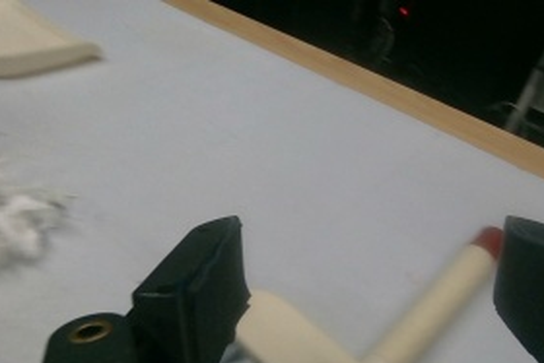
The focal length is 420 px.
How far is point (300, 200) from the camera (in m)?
0.296
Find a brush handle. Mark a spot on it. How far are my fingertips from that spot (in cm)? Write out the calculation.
Where the fingertips would meet: pixel (370, 265), depth ≈ 11.2 cm
Brush handle: pixel (393, 356), depth ≈ 21.8 cm
Ahead = object depth - fingertip depth = 21.8 - 11.2 = 10.6 cm
Right of the fingertips ≈ 2.1 cm
Down from the fingertips ≈ 5.5 cm
Total distance = √(ahead² + right² + down²) = √(10.6² + 2.1² + 5.5²) = 12.1 cm
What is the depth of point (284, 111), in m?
0.381
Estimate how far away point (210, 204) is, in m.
0.279
